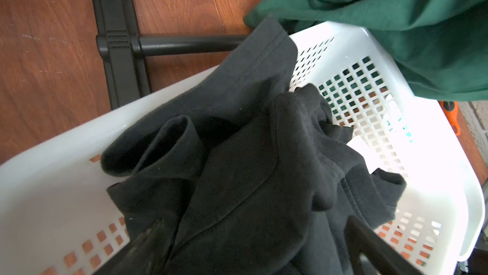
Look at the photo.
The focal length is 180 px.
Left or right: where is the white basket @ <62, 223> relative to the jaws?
left

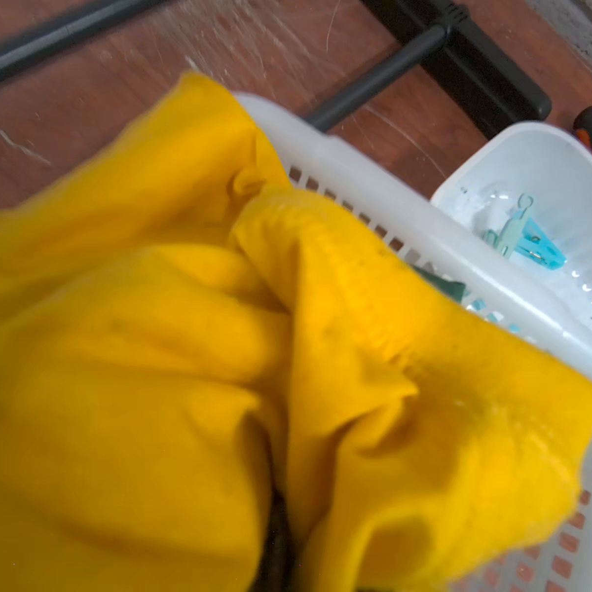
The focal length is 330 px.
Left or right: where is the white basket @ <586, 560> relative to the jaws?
right

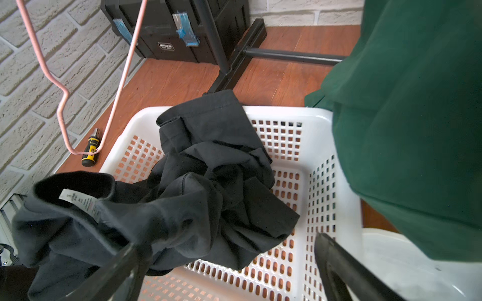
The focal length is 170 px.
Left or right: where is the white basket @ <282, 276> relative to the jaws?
right

